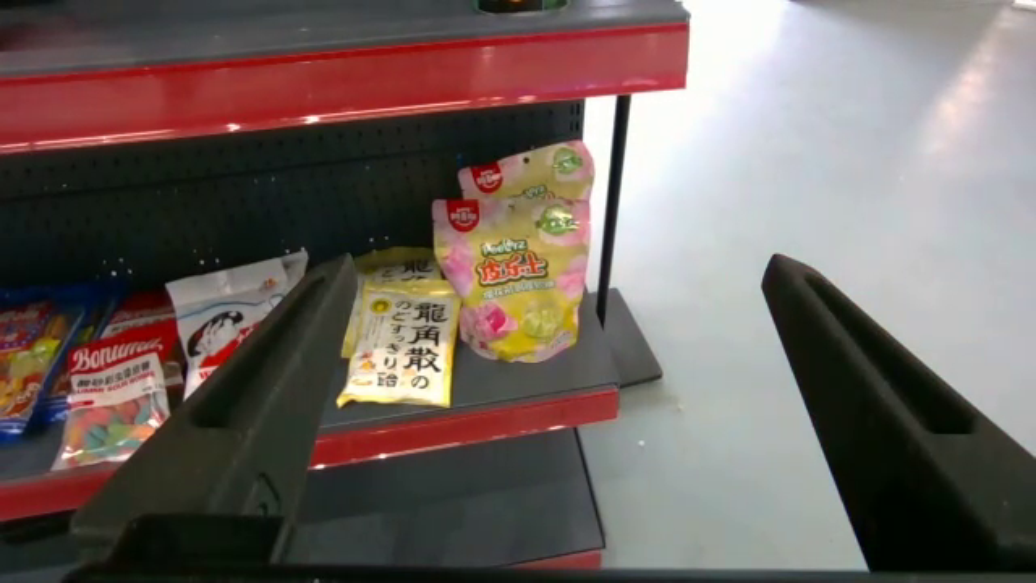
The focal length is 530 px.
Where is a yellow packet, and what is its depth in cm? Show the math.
Location: (400, 363)
Opposite edges: (356, 343), (454, 343)
Apparent size = 454 - 356 = 98 px
Actual size ≈ 11.9 cm
Distance = focal length · actual size / apparent size = 530 · 11.9 / 98 = 64.4 cm
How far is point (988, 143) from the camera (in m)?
1.840
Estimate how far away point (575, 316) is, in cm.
64.9
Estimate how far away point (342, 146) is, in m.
0.682
